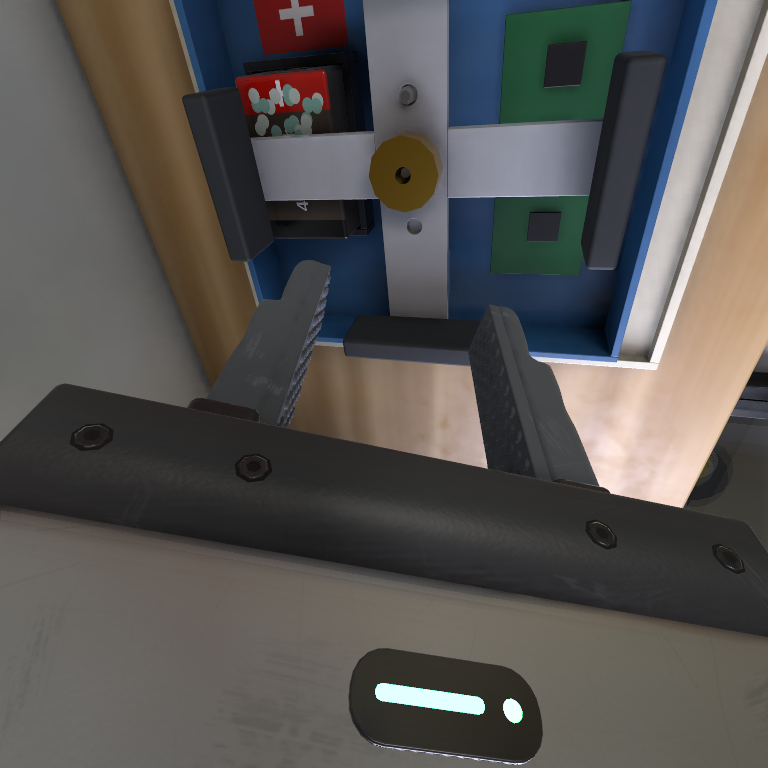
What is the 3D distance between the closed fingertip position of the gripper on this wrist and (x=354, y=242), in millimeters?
147

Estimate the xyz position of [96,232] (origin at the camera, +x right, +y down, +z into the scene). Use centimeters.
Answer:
(-20.9, -11.0, 32.5)

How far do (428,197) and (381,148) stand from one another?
1.07 inches

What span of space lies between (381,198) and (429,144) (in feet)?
0.094

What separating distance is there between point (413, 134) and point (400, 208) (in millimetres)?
29

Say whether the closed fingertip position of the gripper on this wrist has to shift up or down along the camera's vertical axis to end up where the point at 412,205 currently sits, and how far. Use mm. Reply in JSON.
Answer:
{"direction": "up", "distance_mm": 53}

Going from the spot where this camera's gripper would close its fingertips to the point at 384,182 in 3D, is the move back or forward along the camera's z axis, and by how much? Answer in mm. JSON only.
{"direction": "forward", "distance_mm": 41}

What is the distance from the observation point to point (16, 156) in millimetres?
269

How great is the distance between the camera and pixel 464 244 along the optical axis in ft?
0.864

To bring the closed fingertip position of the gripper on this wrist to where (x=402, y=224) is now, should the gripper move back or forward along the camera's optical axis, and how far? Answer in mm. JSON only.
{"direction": "forward", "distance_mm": 67}

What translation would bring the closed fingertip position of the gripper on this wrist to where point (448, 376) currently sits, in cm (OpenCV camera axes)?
(4.8, 1.8, 22.6)

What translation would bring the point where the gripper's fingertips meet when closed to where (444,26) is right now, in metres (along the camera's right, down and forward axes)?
(0.016, -0.109, 0.017)

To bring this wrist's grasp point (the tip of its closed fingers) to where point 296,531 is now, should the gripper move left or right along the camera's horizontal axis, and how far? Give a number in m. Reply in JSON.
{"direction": "left", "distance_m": 0.017}

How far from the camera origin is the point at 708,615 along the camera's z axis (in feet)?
0.193

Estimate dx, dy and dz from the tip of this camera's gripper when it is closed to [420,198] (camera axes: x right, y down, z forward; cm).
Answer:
(0.9, -5.5, 4.1)

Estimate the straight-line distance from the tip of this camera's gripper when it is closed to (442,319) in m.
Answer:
0.094

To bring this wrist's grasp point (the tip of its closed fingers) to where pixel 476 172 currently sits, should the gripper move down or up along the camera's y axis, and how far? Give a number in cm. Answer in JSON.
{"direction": "up", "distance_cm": 6.8}

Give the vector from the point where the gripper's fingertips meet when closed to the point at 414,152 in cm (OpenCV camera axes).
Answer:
(0.6, -6.9, 3.0)

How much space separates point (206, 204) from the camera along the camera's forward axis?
337 millimetres

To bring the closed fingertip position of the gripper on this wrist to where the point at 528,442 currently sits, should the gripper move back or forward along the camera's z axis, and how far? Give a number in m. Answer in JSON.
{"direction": "back", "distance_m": 0.053}
